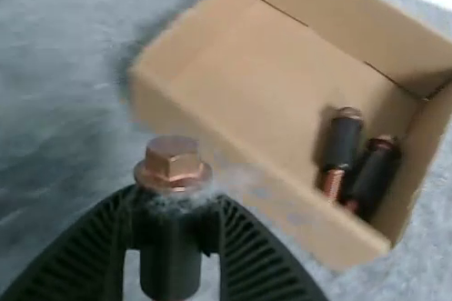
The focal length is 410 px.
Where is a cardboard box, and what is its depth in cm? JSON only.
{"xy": [276, 83], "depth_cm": 28.3}
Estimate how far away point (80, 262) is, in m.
0.087
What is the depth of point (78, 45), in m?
0.277
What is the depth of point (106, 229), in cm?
9.8
